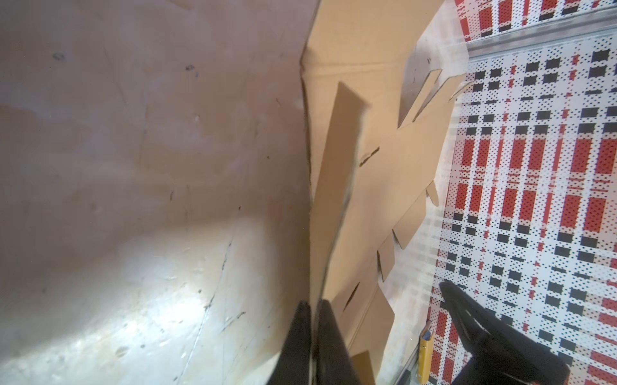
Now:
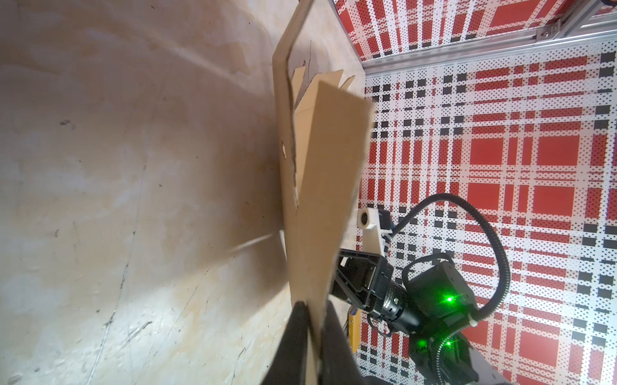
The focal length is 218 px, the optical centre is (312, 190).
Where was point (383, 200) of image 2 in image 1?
[477, 211]
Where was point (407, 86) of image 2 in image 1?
[528, 69]
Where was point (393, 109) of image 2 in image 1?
[503, 99]
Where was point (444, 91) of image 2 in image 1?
[592, 73]
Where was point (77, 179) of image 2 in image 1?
[195, 136]
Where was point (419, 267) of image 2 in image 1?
[524, 302]
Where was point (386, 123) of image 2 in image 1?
[490, 117]
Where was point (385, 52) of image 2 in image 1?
[500, 27]
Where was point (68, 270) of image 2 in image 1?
[178, 240]
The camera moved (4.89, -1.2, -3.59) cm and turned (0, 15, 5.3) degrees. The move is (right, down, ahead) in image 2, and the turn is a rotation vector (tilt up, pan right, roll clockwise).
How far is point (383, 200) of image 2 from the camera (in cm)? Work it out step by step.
In image 1: (477, 211)
Lens distortion: small
Without the rotation = (477, 211) rotated by (0, -15, -5.3) degrees = (402, 197)
Shift in x = 402 - 383 = 19 px
Pixels from centre = 402 - 312 = 90 px
Depth = (focal length * move right - pixels from centre * move ahead) / shift = (218 * 4.89 - 90 * (-3.59)) / 19 = (1066.02 - (-323.1)) / 19 = 1389.12 / 19 = 73.1 cm
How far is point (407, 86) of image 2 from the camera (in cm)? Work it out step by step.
In image 1: (528, 69)
Lens distortion: small, but non-square pixels can throw off triangulation
Depth by eye: about 68.1 cm
